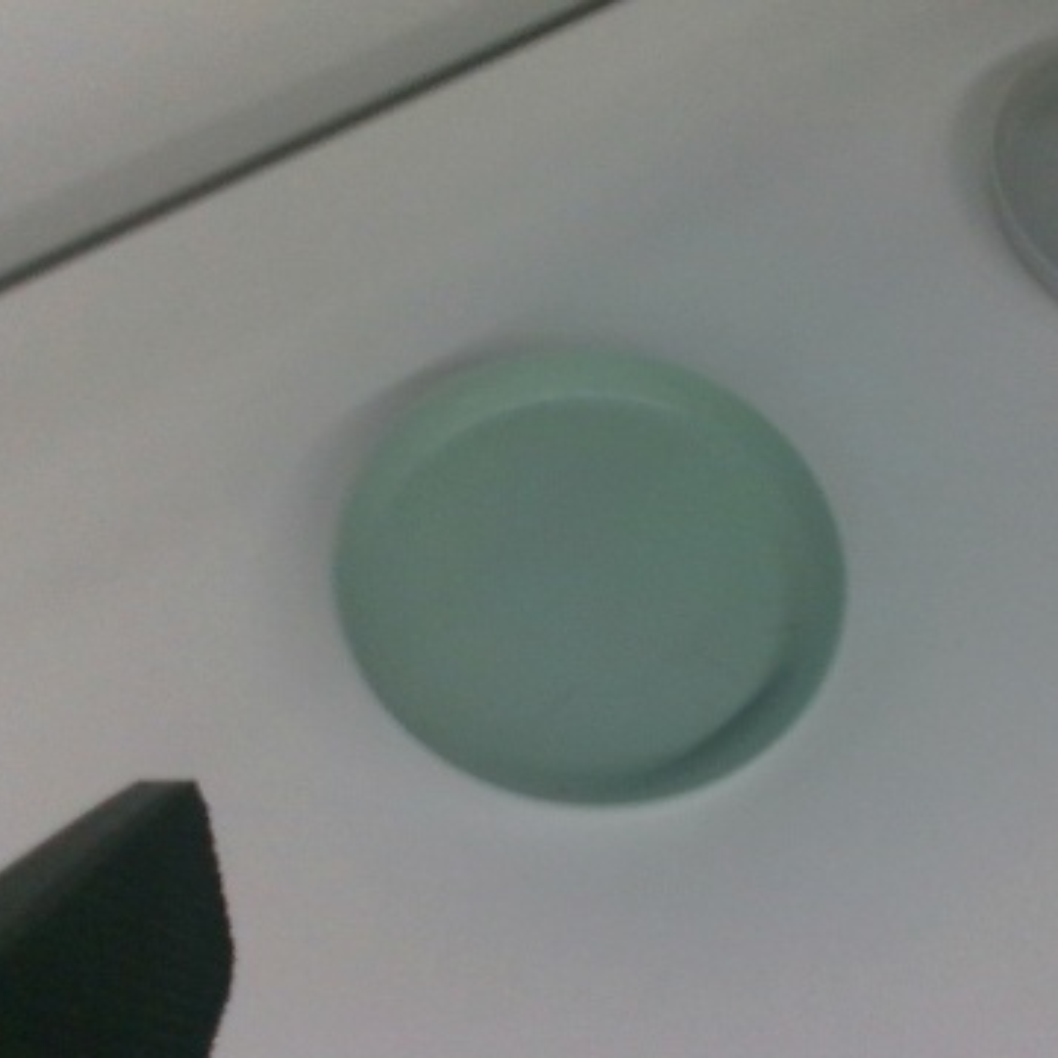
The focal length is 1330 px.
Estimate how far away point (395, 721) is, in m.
0.456
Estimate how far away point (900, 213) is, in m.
0.618
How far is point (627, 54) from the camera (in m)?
0.645
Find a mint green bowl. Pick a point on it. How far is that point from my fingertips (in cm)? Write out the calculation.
Where the fingertips would meet: at (741, 855), depth ≈ 11.9 cm
Mint green bowl: at (583, 574), depth ≈ 50.2 cm
Forward = object depth - fingertip depth = 50.2 - 11.9 = 38.3 cm
Right of the fingertips ≈ -4.8 cm
Down from the fingertips ≈ -1.4 cm
Distance = √(forward² + right² + down²) = √(38.3² + (-4.8)² + (-1.4)²) = 38.6 cm
